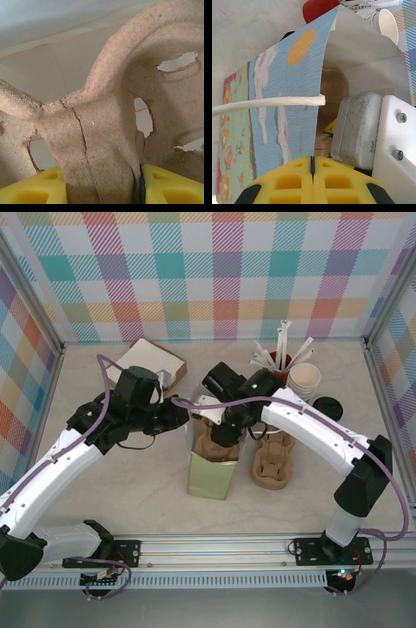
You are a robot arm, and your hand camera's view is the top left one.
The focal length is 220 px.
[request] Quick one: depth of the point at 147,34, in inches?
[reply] 2.6
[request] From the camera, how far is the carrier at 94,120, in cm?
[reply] 6.9
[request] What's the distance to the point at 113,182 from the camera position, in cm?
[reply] 7.1
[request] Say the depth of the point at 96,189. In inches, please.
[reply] 2.8
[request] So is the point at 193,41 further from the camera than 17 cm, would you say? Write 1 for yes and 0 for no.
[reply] 0
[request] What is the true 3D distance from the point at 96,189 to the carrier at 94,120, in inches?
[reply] 0.9
